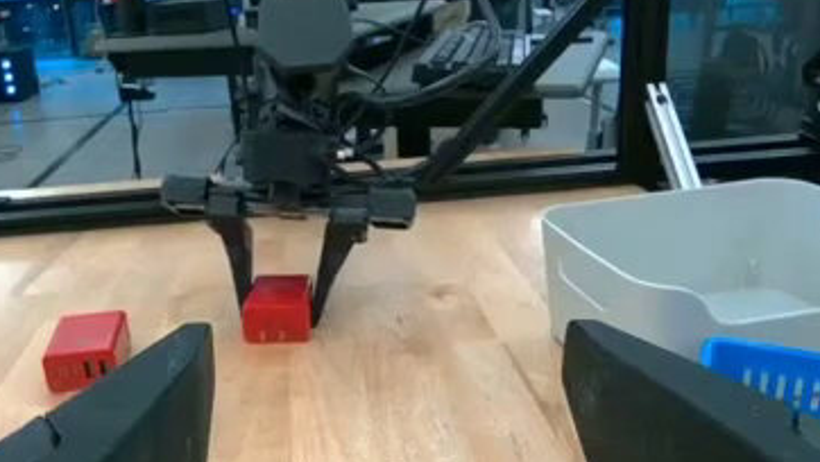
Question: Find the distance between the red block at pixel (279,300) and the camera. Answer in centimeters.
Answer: About 51.5 centimeters

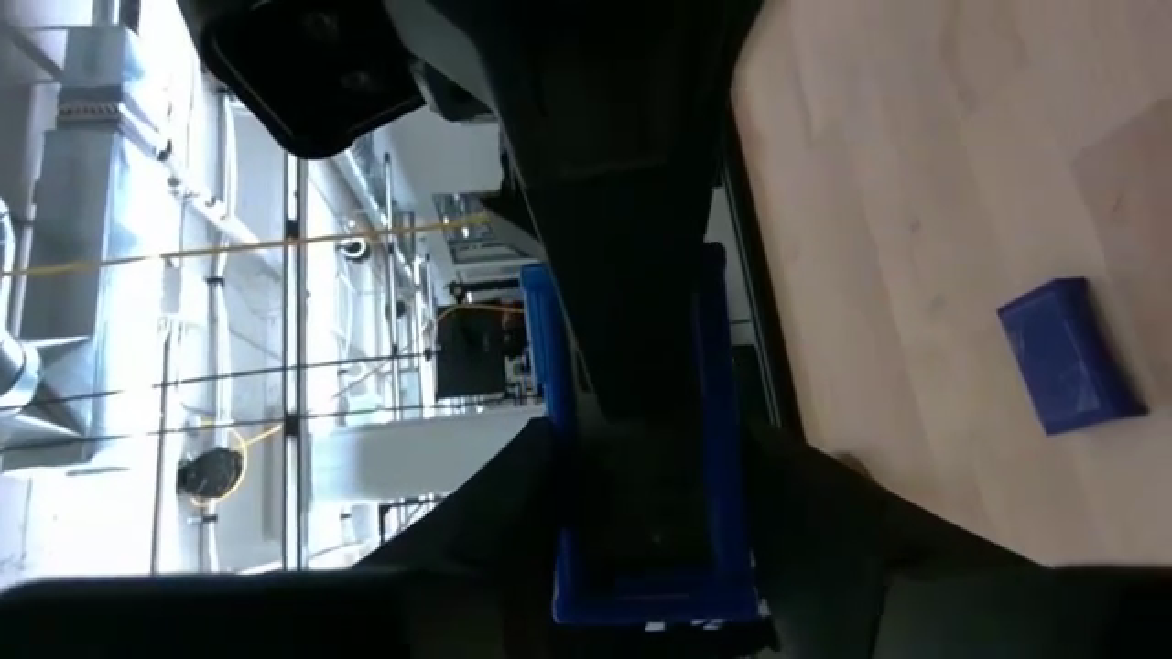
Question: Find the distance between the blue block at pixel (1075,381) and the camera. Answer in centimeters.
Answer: About 24.4 centimeters

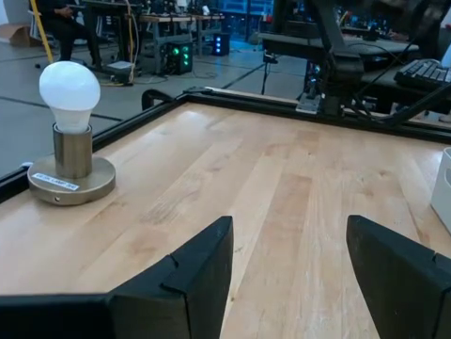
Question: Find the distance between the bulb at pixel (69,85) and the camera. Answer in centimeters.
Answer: About 32.1 centimeters

